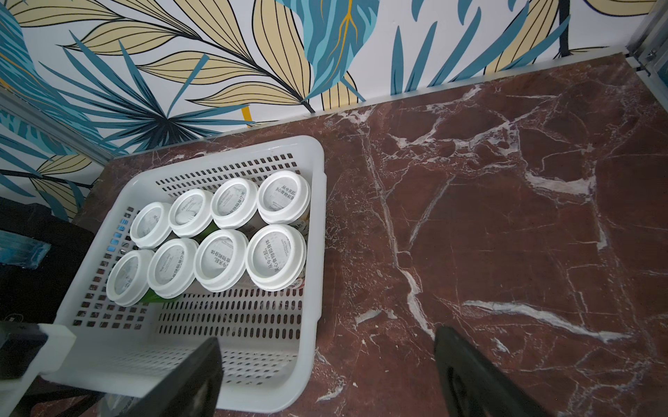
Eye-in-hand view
* **fingertips to the yogurt cup at [277, 246]:** 191 millimetres
* **the basket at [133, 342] alignment move from the gripper axis:** Left by 286 millimetres, then down by 232 millimetres
* **forward gap from the fingertips along the tool axis to the basket:** 157 millimetres
